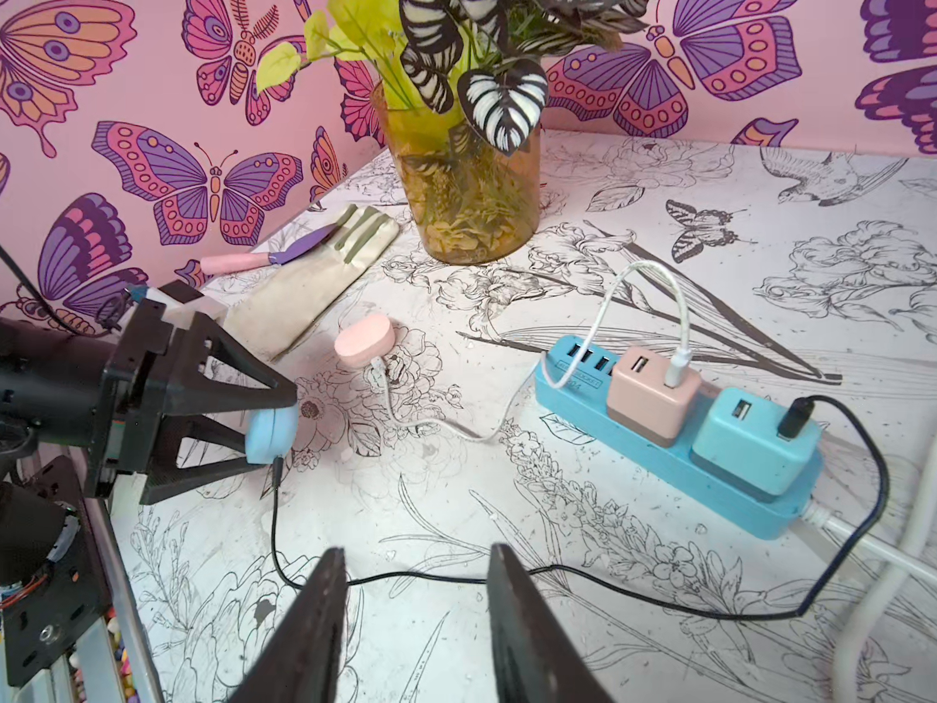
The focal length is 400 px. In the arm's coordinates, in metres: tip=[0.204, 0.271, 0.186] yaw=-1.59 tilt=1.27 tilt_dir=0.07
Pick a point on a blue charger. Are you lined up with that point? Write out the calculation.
Blue charger: pixel (745, 446)
Going straight down, the gripper lands at: (510, 683)
Error right in the picture ~ 0.135 m
Error up in the picture ~ 0.073 m
Picture right, in the arm's axes = (cos(yaw), sin(yaw)) = (cos(-1.59), sin(-1.59)) = (-0.019, -1.000)
Picture up, in the arm's axes = (-sin(yaw), cos(yaw)) = (1.000, -0.019)
Move = error right * picture right + error up * picture up = 0.135 * (-0.019, -1.000) + 0.073 * (1.000, -0.019) = (0.070, -0.136) m
New position = tip + move = (0.204, 0.271) + (0.070, -0.136) = (0.274, 0.135) m
Distance to move = sqrt(0.070**2 + (-0.136)**2) = 0.153 m
Lined up (within 0.02 m)? 0.153 >= 0.02, so no
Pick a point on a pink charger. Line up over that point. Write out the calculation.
Pink charger: pixel (650, 395)
Going straight down, the gripper lands at: (510, 683)
Error right in the picture ~ 0.104 m
Error up in the picture ~ 0.105 m
Picture right, in the arm's axes = (cos(yaw), sin(yaw)) = (cos(-1.59), sin(-1.59)) = (-0.019, -1.000)
Picture up, in the arm's axes = (-sin(yaw), cos(yaw)) = (1.000, -0.019)
Move = error right * picture right + error up * picture up = 0.104 * (-0.019, -1.000) + 0.105 * (1.000, -0.019) = (0.103, -0.106) m
New position = tip + move = (0.204, 0.271) + (0.103, -0.106) = (0.307, 0.165) m
Distance to move = sqrt(0.103**2 + (-0.106)**2) = 0.148 m
Lined up already (within 0.02 m)? 0.148 >= 0.02, so no
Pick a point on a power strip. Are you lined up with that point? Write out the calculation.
Power strip: pixel (653, 463)
Going straight down, the gripper lands at: (510, 683)
Error right in the picture ~ 0.109 m
Error up in the picture ~ 0.098 m
Picture right, in the arm's axes = (cos(yaw), sin(yaw)) = (cos(-1.59), sin(-1.59)) = (-0.019, -1.000)
Picture up, in the arm's axes = (-sin(yaw), cos(yaw)) = (1.000, -0.019)
Move = error right * picture right + error up * picture up = 0.109 * (-0.019, -1.000) + 0.098 * (1.000, -0.019) = (0.096, -0.111) m
New position = tip + move = (0.204, 0.271) + (0.096, -0.111) = (0.300, 0.160) m
Distance to move = sqrt(0.096**2 + (-0.111)**2) = 0.147 m
Lined up (within 0.02 m)? 0.147 >= 0.02, so no
